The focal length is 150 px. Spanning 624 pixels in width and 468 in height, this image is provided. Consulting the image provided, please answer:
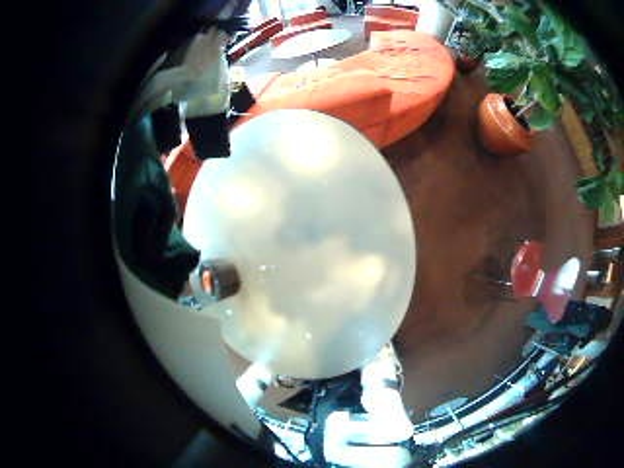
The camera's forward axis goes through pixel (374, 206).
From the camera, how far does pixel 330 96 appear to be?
21.89 inches

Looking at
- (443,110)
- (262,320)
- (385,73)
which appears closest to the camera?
(262,320)

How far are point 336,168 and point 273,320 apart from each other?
0.456 metres

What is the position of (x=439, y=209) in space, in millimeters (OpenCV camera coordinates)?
(532, 28, 1134)

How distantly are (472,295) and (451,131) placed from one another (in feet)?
5.158

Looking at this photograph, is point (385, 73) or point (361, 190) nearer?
point (361, 190)

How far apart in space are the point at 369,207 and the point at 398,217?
0.074 meters

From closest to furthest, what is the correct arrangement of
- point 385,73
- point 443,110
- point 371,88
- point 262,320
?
1. point 262,320
2. point 371,88
3. point 385,73
4. point 443,110

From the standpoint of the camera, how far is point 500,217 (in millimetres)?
1150

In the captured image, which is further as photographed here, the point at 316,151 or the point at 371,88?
the point at 371,88

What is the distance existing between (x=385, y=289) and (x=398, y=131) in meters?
0.973

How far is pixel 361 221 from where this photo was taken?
13.46 inches

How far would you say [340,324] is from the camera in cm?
29.3

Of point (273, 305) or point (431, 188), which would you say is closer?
point (273, 305)

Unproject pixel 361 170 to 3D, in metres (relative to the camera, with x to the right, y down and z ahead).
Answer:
(-0.033, -0.090, 0.364)

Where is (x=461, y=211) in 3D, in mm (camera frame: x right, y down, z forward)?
(741, 46, 1140)

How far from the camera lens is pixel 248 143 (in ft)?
1.204

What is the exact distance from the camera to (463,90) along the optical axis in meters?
1.394

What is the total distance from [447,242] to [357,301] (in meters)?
1.011

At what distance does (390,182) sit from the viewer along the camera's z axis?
36.1 centimetres

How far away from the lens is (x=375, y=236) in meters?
0.337

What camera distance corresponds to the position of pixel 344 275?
0.317 m

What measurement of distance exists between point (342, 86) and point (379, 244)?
28.24 inches
